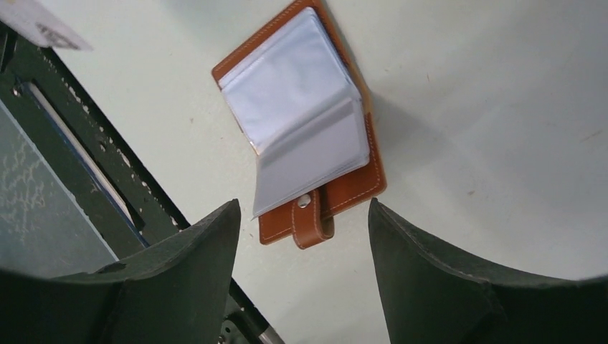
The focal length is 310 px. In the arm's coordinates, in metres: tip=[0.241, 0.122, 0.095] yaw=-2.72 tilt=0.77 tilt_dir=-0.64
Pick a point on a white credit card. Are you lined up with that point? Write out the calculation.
White credit card: at (26, 16)
Spot straight below the gripper: (331, 186)
Offset right in the picture ~ -0.177 m
Offset up in the picture ~ 0.099 m
Picture right, in the arm's axes = (cos(yaw), sin(yaw)) = (cos(-2.72), sin(-2.72)) = (-0.912, -0.409)
Picture up, in the arm's axes = (-sin(yaw), cos(yaw)) = (0.409, -0.912)
Move = offset right * picture right + offset up * picture up = -0.177 * (-0.912, -0.409) + 0.099 * (0.409, -0.912) = (0.202, -0.018) m
Goal = tip + move = (0.241, 0.122) + (0.202, -0.018) = (0.443, 0.104) m
Distance to move = sqrt(0.202**2 + (-0.018)**2) = 0.203 m
Lined up (within 0.02 m)? 0.203 >= 0.02, so no
